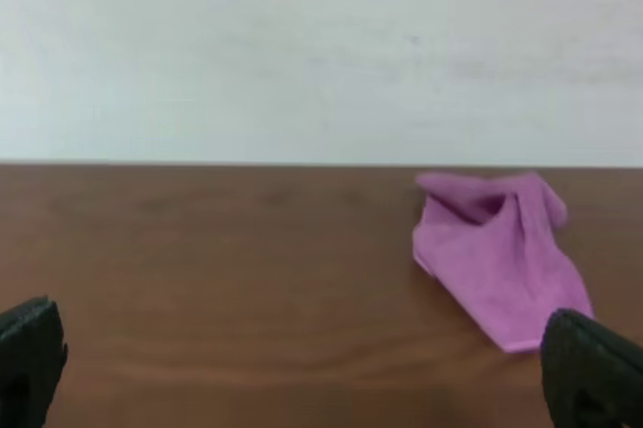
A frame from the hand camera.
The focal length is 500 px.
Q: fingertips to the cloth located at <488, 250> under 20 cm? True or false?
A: false
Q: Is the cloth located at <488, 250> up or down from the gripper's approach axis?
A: down
